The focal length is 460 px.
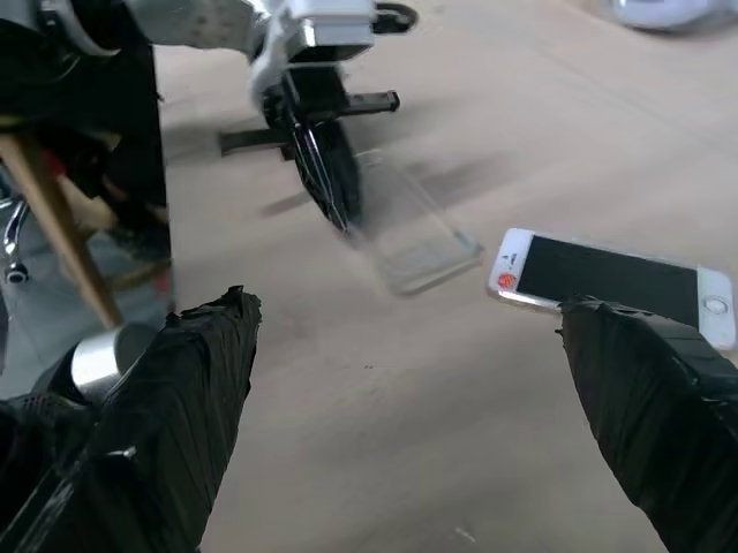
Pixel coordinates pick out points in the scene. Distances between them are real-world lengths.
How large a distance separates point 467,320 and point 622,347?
158 millimetres

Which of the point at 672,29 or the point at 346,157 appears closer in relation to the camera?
the point at 346,157

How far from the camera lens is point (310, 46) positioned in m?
0.257

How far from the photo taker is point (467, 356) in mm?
220

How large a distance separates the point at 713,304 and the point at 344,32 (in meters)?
0.240

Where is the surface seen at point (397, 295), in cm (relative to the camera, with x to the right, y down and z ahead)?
(1.9, 1.1, 25.1)

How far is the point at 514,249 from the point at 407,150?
0.123 meters

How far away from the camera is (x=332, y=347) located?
0.767 feet

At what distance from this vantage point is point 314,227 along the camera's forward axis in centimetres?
29.5

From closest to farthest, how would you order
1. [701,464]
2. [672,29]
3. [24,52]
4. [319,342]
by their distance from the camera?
[701,464], [319,342], [24,52], [672,29]

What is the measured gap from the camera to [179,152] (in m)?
0.379

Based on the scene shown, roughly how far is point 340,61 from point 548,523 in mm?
272

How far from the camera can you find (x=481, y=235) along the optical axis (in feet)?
0.901

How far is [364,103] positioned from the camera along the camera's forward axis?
304 mm

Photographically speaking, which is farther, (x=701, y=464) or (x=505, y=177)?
(x=505, y=177)

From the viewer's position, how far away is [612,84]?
0.377 metres

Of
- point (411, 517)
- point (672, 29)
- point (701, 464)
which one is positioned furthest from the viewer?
point (672, 29)

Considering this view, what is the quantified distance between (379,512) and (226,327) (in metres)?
0.129

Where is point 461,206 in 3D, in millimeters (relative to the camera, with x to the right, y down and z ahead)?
(64, -45, 294)

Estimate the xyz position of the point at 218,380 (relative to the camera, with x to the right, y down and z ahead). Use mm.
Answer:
(-24, 18, 76)

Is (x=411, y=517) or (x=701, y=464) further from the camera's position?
(x=411, y=517)

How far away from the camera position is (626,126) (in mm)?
332
